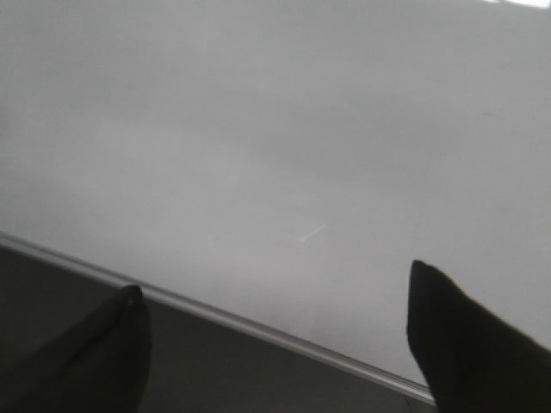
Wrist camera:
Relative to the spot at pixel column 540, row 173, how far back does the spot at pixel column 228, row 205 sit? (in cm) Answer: 8.6
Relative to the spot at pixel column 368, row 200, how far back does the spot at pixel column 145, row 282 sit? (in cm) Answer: 10.9
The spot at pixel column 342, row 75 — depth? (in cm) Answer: 29.4
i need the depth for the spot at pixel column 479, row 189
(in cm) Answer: 29.8
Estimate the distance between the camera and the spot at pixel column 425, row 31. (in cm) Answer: 26.9
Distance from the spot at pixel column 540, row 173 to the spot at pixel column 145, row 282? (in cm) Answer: 35.8
